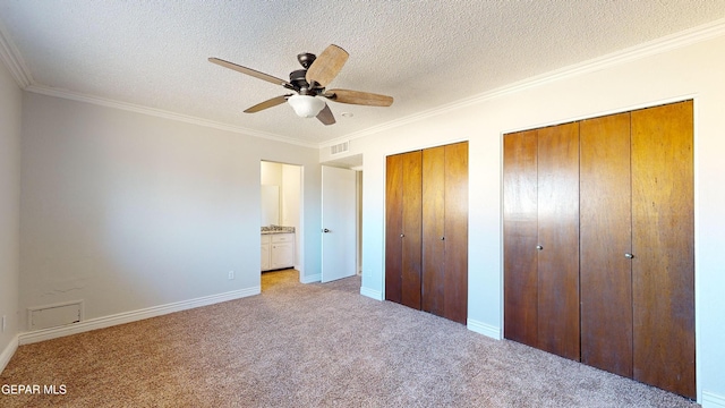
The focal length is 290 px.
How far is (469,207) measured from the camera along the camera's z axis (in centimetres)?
311

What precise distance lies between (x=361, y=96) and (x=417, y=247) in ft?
7.07

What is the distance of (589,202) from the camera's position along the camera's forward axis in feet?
7.79

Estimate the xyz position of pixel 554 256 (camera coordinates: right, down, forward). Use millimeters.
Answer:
(1693, 464, 2557)

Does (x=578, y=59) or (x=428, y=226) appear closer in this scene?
(x=578, y=59)

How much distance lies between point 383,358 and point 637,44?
306cm

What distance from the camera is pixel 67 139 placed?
9.66ft

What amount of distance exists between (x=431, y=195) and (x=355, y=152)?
1489 mm

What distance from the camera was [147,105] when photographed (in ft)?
10.8

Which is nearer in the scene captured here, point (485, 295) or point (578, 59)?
point (578, 59)

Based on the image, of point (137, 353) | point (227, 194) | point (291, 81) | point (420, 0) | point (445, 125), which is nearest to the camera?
point (420, 0)

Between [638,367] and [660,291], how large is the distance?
597 mm

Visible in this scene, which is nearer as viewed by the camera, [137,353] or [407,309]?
[137,353]

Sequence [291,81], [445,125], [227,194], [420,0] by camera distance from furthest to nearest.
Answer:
[227,194] > [445,125] > [291,81] > [420,0]

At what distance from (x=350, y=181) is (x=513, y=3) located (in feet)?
13.1

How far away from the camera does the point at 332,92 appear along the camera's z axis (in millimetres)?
2094

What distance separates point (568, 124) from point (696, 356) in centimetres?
185

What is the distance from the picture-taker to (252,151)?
14.1ft

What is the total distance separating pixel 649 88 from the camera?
210cm

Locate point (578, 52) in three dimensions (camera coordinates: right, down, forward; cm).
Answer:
(162, -114, 218)

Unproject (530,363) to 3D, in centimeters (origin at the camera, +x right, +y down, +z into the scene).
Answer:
(140, 132, 241)

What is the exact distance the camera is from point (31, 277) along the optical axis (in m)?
2.76

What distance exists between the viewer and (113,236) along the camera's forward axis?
3184mm
